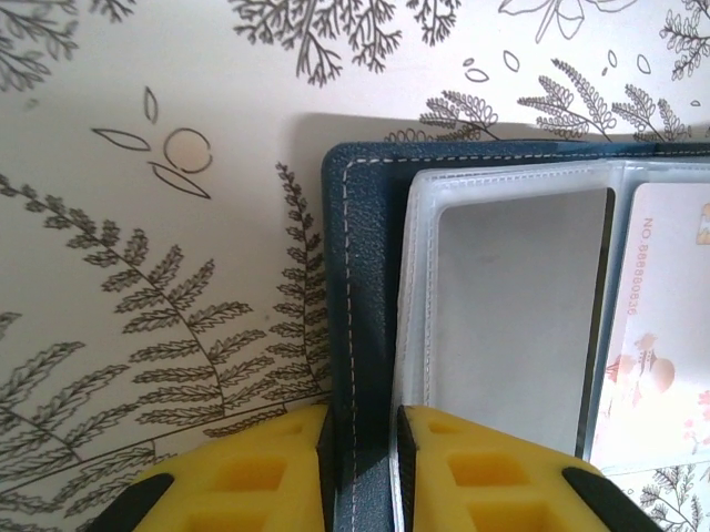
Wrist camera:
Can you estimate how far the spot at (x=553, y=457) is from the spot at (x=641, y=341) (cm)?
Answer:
Roughly 7.6 cm.
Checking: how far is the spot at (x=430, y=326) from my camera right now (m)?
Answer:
It's about 0.089 m away.
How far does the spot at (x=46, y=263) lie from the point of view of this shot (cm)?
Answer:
About 6.6 cm.
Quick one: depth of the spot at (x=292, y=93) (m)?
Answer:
Maybe 0.076 m.
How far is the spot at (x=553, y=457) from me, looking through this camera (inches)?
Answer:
Approximately 2.6 in.
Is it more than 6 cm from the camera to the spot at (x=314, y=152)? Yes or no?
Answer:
Yes
